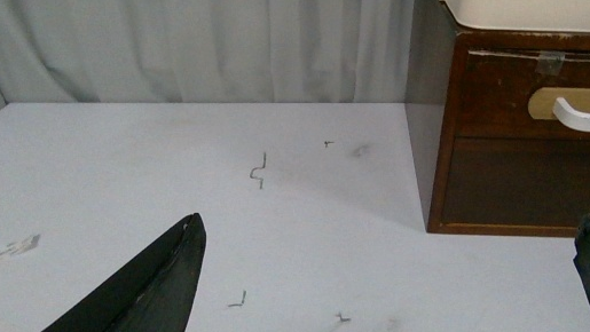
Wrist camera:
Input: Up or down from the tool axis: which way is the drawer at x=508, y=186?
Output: down
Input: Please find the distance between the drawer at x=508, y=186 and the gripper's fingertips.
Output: 365 mm
